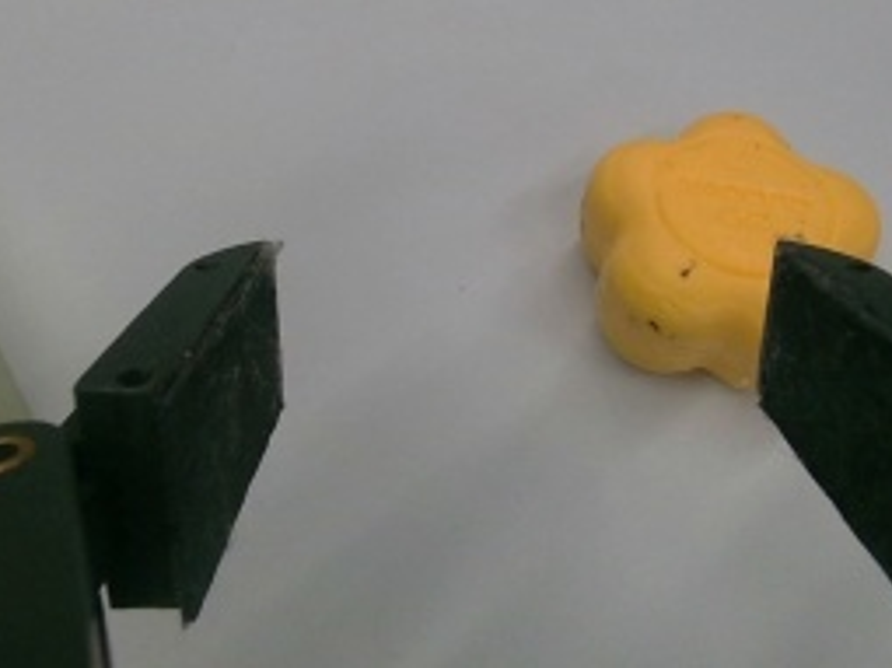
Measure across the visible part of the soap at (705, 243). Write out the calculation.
Physical size ≈ 6.1 cm
Endpoints: (610, 344), (793, 151)
Size in the image = sqrt((793 - 610)^2 + (344 - 151)^2) = 266 px
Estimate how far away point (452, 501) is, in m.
0.16
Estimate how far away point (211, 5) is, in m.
0.25
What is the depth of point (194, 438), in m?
0.07
